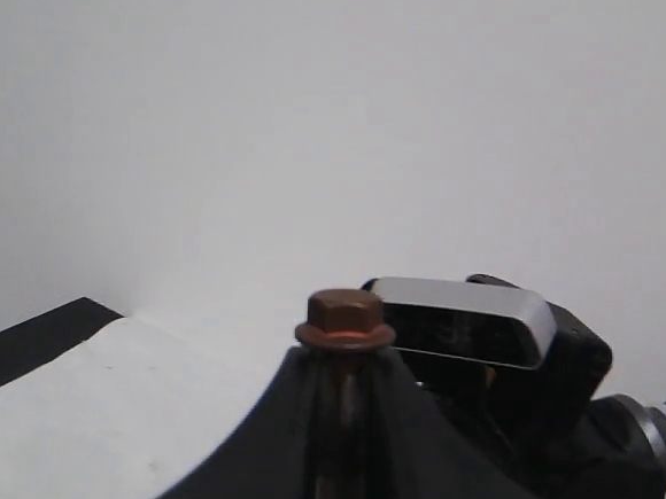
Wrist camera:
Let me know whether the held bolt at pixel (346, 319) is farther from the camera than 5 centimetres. yes
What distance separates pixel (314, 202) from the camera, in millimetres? 622
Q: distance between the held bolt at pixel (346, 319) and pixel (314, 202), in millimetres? 514
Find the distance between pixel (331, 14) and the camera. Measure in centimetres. 55
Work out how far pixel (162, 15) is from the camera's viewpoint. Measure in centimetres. 59
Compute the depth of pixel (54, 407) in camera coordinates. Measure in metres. 0.61
